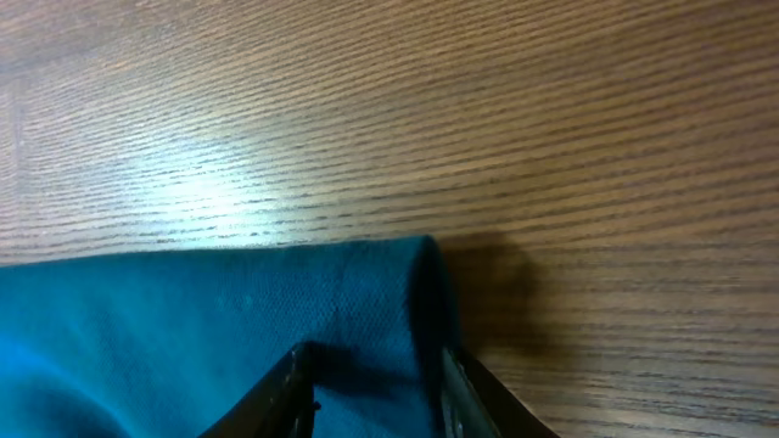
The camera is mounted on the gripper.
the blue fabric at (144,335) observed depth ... 12.7 cm
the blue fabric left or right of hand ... left
